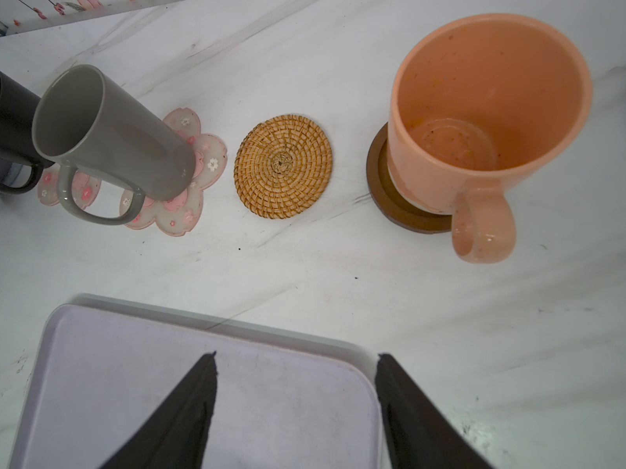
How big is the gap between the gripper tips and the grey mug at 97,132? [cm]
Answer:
approx 21.9 centimetres
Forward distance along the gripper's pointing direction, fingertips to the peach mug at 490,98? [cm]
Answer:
13.8 centimetres or so.
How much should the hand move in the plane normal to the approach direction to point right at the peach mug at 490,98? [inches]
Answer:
To center the peach mug at 490,98 on the tool axis, the gripper moves 5.3 inches right and 3.1 inches up.
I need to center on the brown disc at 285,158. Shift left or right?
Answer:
Should be left.
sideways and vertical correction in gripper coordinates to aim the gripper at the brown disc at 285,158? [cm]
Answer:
The gripper should go 1.3 centimetres left and 2.4 centimetres up.
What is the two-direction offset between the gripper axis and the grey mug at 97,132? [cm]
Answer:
Aligning the claw with the grey mug at 97,132 in gripper coordinates takes 15.4 centimetres left and 5.7 centimetres up.
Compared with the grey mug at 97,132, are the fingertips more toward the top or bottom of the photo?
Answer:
The fingertips are closer to the bottom edge than the grey mug at 97,132.
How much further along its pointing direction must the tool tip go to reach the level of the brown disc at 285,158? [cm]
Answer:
Approximately 21.0 centimetres.
